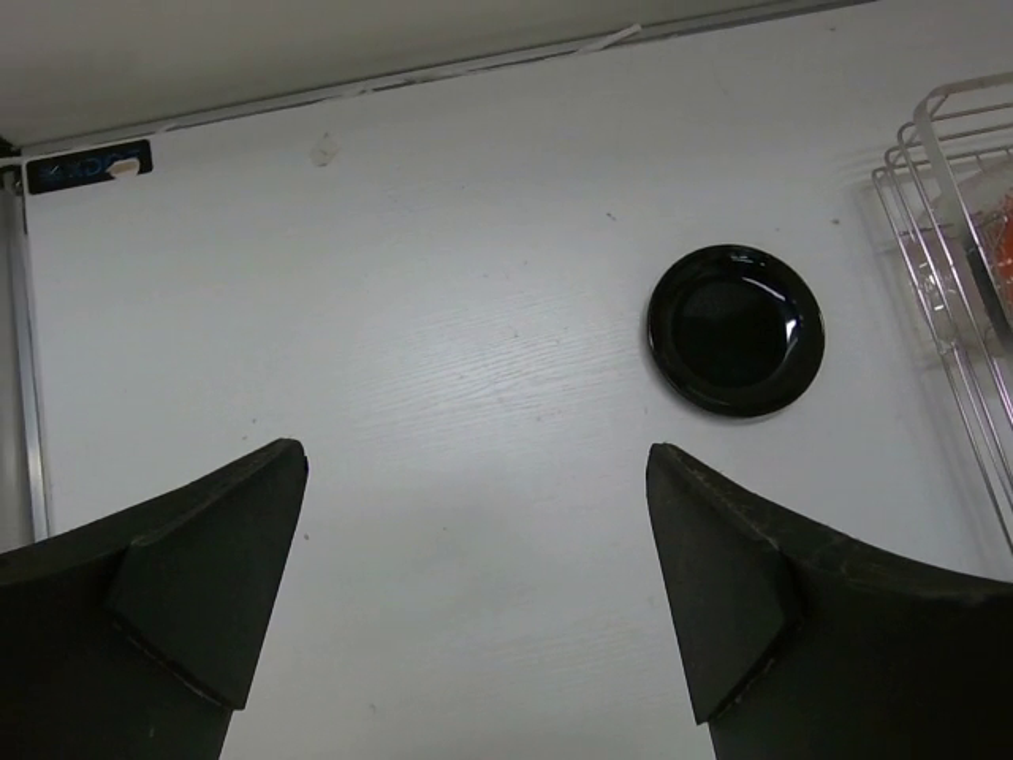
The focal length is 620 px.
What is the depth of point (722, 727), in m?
0.099
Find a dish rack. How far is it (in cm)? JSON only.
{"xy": [944, 181], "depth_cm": 48.1}
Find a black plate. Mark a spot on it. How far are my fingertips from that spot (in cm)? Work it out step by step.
Where the fingertips would meet: at (472, 456), depth ≈ 14.9 cm
Black plate: at (736, 339), depth ≈ 52.7 cm
Forward = object depth - fingertip depth = 52.7 - 14.9 = 37.8 cm
Right of the fingertips ≈ 21.1 cm
Down from the fingertips ≈ -5.6 cm
Total distance = √(forward² + right² + down²) = √(37.8² + 21.1² + (-5.6)²) = 43.7 cm
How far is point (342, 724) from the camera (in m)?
0.465
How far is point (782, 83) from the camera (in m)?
0.588
